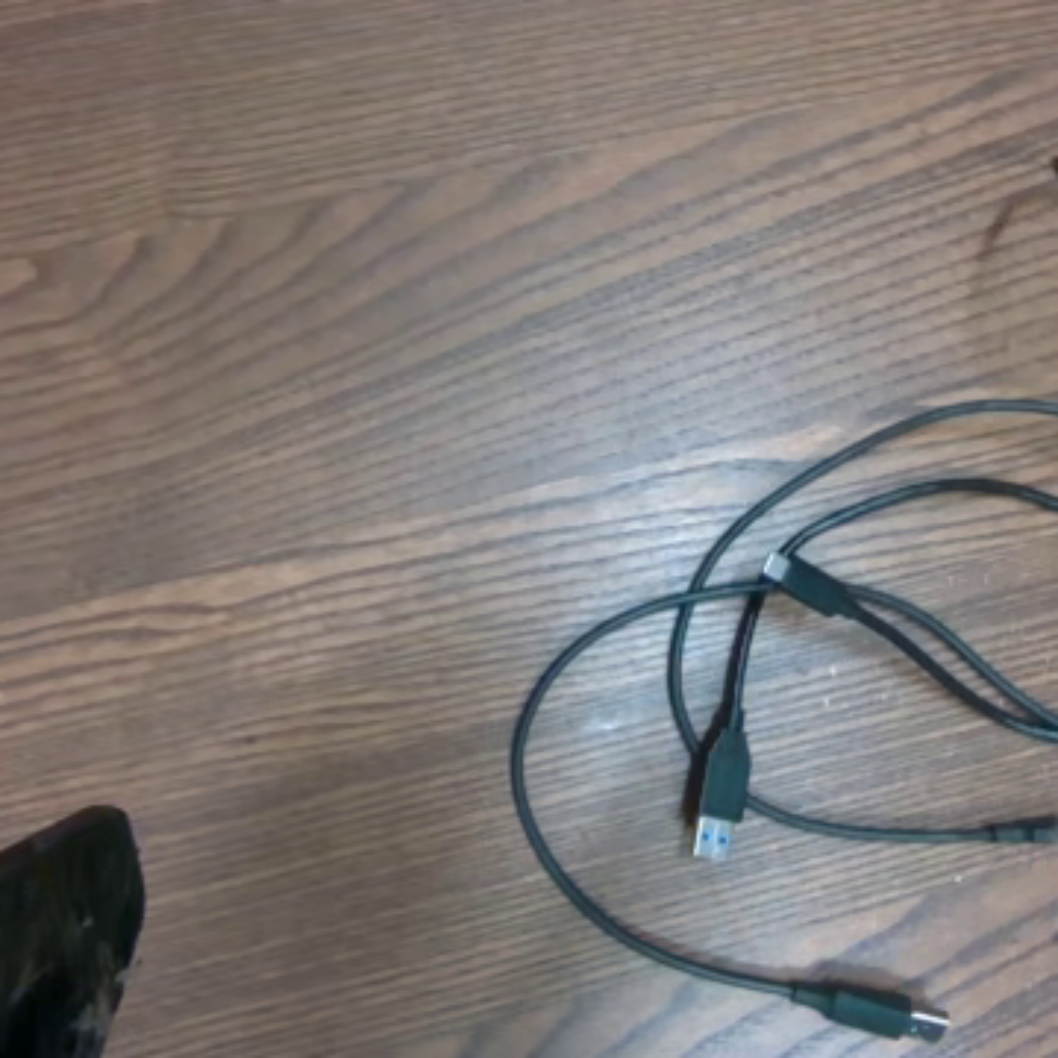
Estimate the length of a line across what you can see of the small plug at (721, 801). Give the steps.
Real span ~ 4.1 cm
Opposite edges: (714, 860), (731, 729)
Span in the image = sqrt((731 - 714)**2 + (860 - 729)**2) = 132 px
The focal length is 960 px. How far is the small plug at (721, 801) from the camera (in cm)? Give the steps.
Depth = focal length * real span / span in the image = 960 * 4.1 / 132 = 29.8 cm
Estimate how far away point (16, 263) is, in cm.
32.8
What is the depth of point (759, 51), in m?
0.362
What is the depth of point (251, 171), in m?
0.340
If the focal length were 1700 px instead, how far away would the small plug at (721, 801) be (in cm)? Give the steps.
Depth = focal length * real span / span in the image = 1700 * 4.1 / 132 = 52.8 cm
